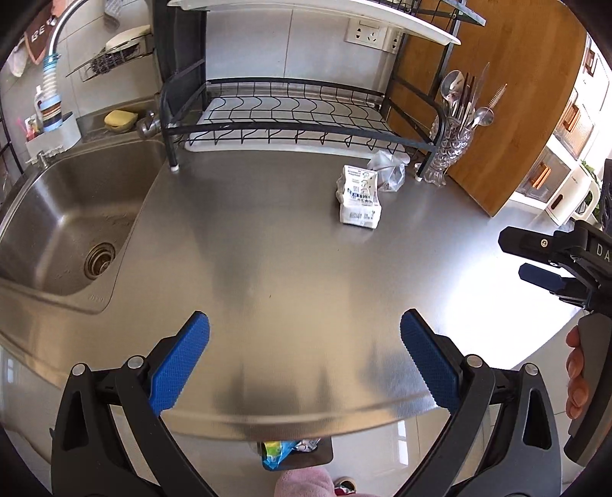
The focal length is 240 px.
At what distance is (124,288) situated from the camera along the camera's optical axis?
0.618 feet

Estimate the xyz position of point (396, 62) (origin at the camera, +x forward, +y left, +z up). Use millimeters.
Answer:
(358, -189, 390)

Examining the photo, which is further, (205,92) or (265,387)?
(205,92)

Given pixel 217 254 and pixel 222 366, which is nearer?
pixel 222 366

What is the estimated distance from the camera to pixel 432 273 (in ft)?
0.833

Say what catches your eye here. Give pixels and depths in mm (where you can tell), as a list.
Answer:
- clear crumpled plastic bag (386, 171)
- white crumpled carton (359, 201): 275 mm
- wooden board (500, 109)
- sink (57, 229)
- glass utensil holder (453, 149)
- black wire dish rack (290, 114)

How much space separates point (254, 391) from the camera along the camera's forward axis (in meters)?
0.160

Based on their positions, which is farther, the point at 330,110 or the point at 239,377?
the point at 330,110

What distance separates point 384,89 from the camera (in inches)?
17.24

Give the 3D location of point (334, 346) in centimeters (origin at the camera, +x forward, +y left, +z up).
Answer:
(19.2, -2.4, -8.7)

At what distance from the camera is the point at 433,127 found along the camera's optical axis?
12.38 inches

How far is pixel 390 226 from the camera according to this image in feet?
0.946

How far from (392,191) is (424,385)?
0.268 metres

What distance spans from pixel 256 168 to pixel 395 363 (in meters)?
0.299

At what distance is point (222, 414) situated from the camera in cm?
14.3

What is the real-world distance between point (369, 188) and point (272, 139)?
0.494ft

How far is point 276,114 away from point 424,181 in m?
0.282

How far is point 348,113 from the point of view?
40.4 centimetres
